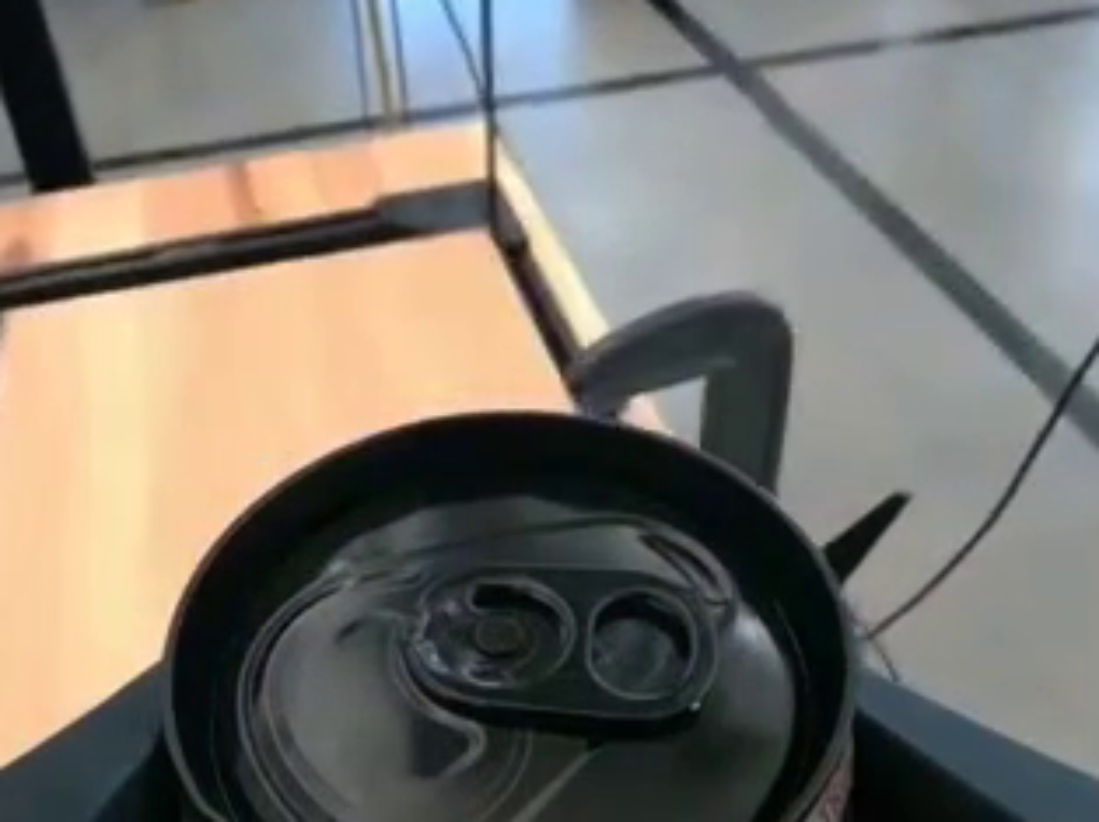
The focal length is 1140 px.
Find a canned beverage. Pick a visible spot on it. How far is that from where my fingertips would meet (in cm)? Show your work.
Where the fingertips would meet: pixel (521, 698), depth ≈ 10.9 cm
Canned beverage: pixel (516, 641), depth ≈ 9.1 cm
Forward = object depth − fingertip depth = 9.1 − 10.9 = -1.8 cm
Right of the fingertips ≈ -0.2 cm
Down from the fingertips ≈ -0.8 cm
Distance = √(forward² + right² + down²) = √((-1.8)² + (-0.2)² + (-0.8)²) = 2.0 cm
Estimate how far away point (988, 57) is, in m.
2.584
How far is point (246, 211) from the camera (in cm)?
58.0
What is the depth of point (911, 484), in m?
1.601
